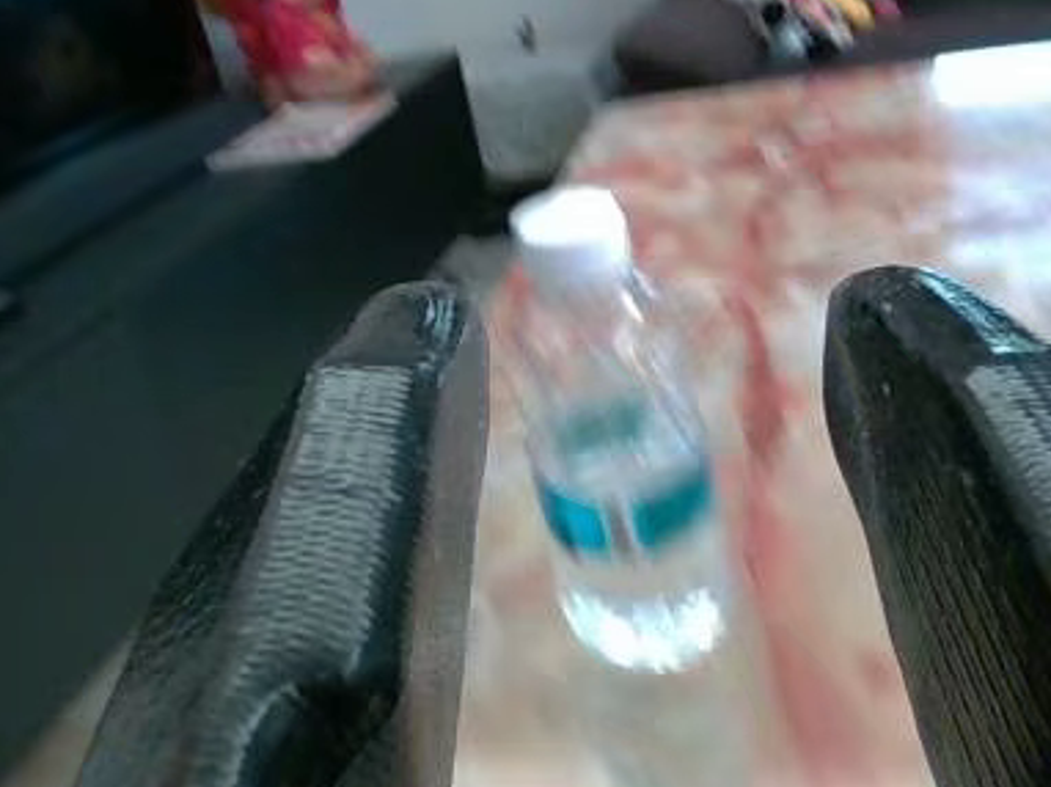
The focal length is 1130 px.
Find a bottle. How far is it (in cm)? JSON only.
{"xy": [617, 441], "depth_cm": 30.9}
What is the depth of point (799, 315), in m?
0.520
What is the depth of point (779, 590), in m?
0.351
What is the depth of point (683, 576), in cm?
32.4
